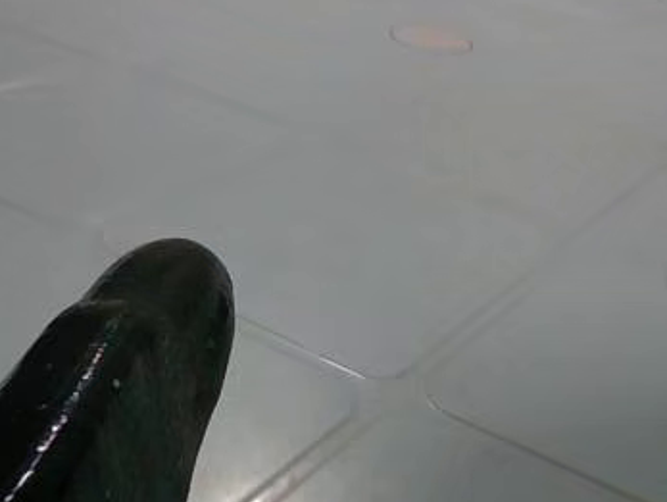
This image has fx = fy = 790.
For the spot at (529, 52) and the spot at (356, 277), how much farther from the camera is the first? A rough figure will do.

23 centimetres.

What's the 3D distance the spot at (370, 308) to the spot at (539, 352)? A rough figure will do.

5 centimetres.

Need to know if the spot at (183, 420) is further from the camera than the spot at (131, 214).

No.

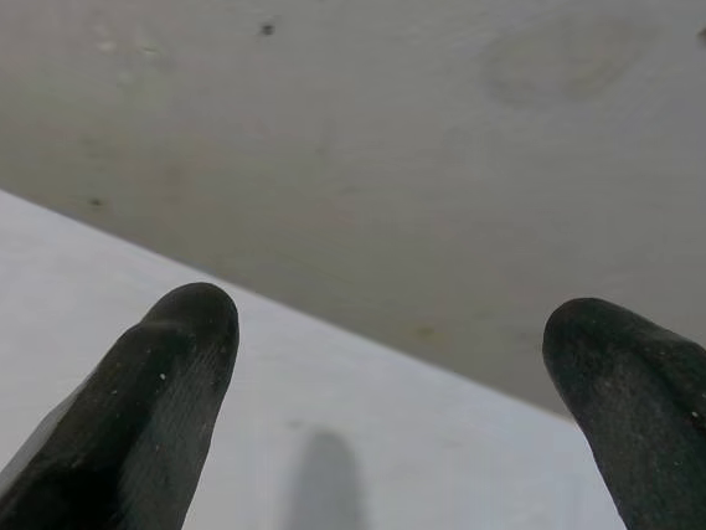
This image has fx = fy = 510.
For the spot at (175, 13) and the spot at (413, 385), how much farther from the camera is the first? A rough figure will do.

16 centimetres.

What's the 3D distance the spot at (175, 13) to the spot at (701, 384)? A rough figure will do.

41 centimetres.

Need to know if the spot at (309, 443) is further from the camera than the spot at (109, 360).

Yes.

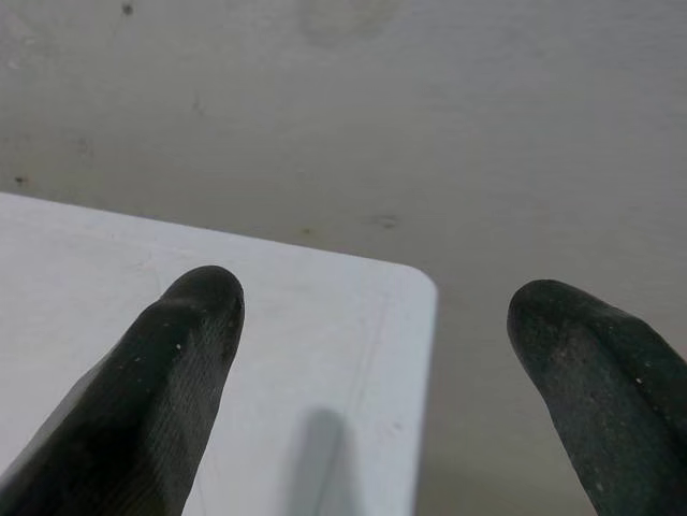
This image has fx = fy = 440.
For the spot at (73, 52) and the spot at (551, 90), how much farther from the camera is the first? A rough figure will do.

9 centimetres.

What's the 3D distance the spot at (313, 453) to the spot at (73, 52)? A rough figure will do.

44 centimetres.

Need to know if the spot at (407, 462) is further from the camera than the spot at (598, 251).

No.

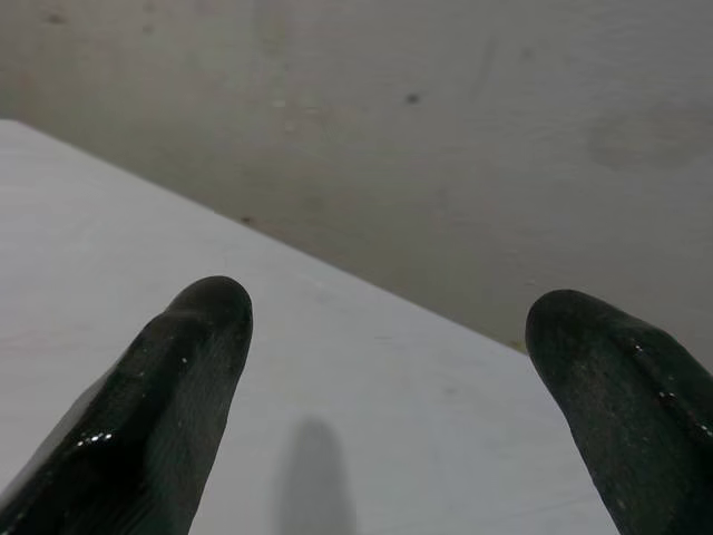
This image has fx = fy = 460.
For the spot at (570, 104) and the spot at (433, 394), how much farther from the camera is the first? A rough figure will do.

10 centimetres.

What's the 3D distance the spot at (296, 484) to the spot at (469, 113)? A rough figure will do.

31 centimetres.

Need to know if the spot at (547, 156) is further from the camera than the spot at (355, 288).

Yes.

